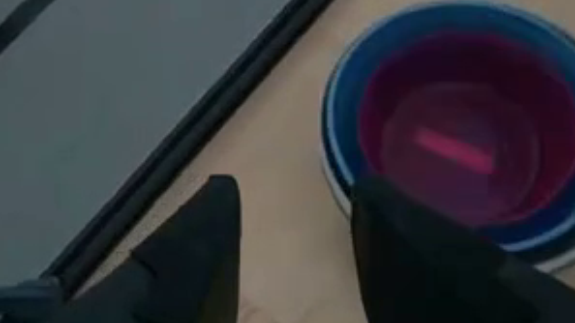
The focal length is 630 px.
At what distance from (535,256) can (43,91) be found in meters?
1.27

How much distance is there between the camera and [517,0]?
1.578 feet

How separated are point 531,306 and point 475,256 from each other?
12 mm

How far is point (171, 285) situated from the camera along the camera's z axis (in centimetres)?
6.8

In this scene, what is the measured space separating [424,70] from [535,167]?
3.31 inches

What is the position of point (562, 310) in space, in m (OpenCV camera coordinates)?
(0.027, 0.015, 0.066)

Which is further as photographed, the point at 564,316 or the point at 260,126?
the point at 260,126

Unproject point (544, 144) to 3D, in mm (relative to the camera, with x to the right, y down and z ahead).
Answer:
(146, -11, 367)

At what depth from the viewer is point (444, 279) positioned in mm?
72

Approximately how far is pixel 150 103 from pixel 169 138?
3.006 ft

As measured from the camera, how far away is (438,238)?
0.08 metres

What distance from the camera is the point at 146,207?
1.446 feet

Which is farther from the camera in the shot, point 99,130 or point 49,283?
point 99,130

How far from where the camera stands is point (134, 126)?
130.7 cm

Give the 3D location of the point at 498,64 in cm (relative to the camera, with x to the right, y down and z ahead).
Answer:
(12.6, -5.9, 38.1)

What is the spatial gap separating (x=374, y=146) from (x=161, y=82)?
1.04m

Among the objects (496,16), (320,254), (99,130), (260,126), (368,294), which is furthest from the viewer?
(99,130)

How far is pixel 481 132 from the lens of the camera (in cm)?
38.5

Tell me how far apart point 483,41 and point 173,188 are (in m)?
0.23

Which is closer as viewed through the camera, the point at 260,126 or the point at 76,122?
the point at 260,126

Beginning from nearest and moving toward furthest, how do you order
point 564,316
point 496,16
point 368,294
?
point 564,316
point 368,294
point 496,16

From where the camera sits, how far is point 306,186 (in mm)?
438

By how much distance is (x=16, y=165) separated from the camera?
130.3 centimetres
